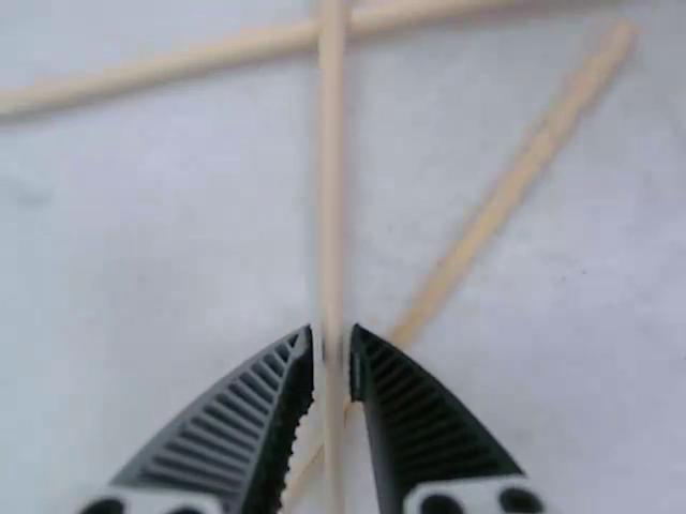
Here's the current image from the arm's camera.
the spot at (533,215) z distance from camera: 13 centimeters.
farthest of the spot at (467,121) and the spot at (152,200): The spot at (152,200).
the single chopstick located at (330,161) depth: 13 centimeters.
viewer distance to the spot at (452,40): 12 centimeters.
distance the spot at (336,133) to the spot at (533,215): 6 centimeters.
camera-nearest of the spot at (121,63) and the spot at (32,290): The spot at (121,63).
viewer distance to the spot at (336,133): 13 centimeters.
